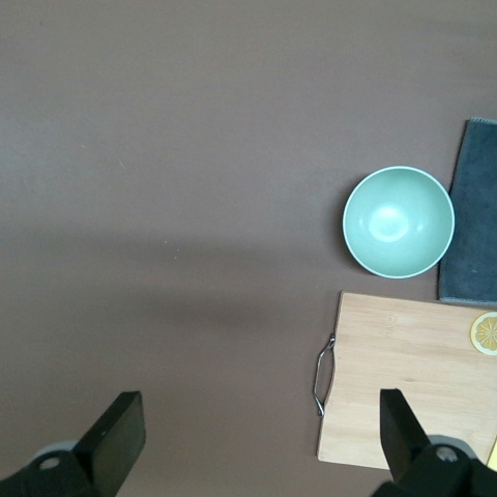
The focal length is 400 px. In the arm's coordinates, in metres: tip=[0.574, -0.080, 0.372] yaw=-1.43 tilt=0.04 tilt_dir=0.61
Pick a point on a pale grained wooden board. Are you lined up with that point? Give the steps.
Pale grained wooden board: at (407, 346)
Going straight down, the gripper lands at: (284, 273)
Error right in the picture ~ 0.162 m
Error up in the picture ~ -0.099 m
Picture right, in the arm's axes = (cos(yaw), sin(yaw)) = (cos(-1.43), sin(-1.43)) = (0.140, -0.990)
Picture up, in the arm's axes = (-sin(yaw), cos(yaw)) = (0.990, 0.140)
Move = error right * picture right + error up * picture up = 0.162 * (0.140, -0.990) + (-0.099) * (0.990, 0.140) = (-0.075, -0.174) m
Goal = tip + move = (0.574, -0.080) + (-0.075, -0.174) = (0.499, -0.254) m
Distance to move = sqrt((-0.075)**2 + (-0.174)**2) = 0.189 m
Lined up (within 0.02 m)? 0.189 >= 0.02, so no
